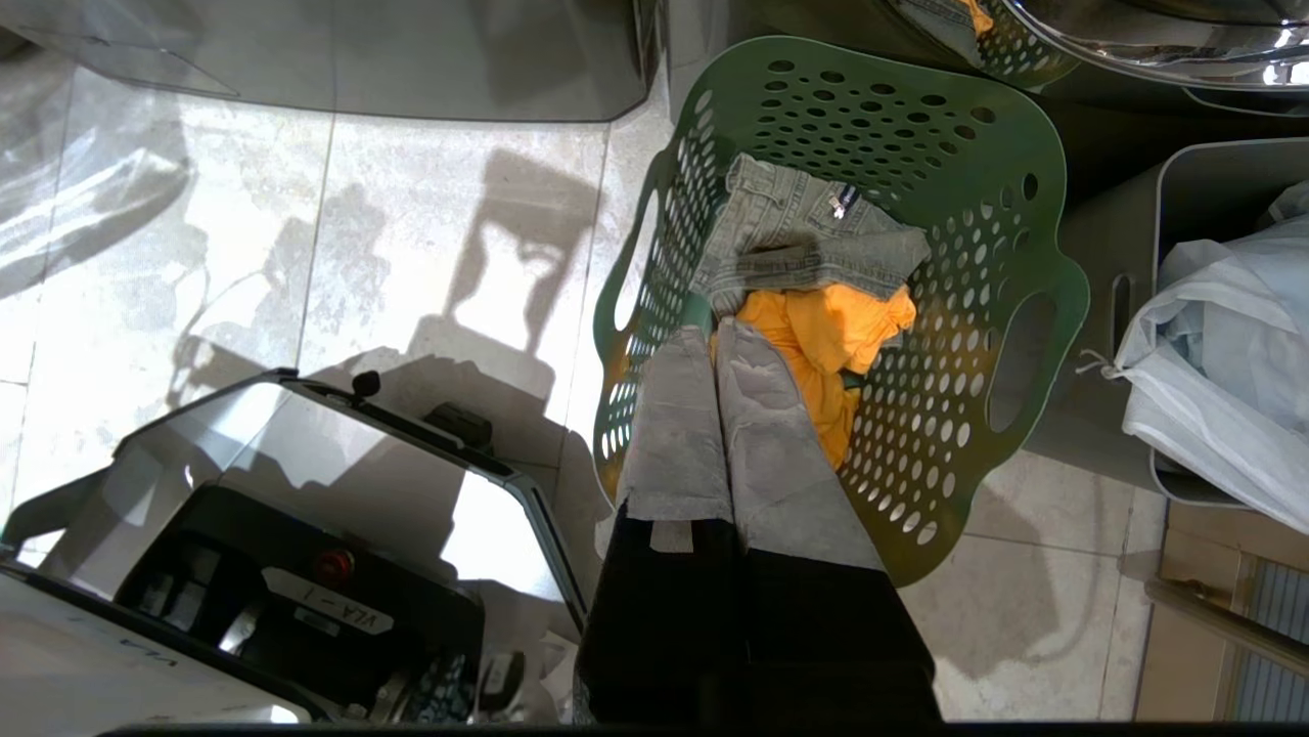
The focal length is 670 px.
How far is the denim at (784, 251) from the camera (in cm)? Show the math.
Physical span ≈ 19.6 cm
Endpoints: (713, 230), (900, 286)
Apparent span = √((900 - 713)² + (286 - 230)²) = 195 px
Distance from the camera = focal length · physical span / apparent span = 670 · 19.6 / 195 = 67.3 cm
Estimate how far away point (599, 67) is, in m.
0.648
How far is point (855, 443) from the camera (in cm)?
72.2
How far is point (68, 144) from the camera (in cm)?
82.6
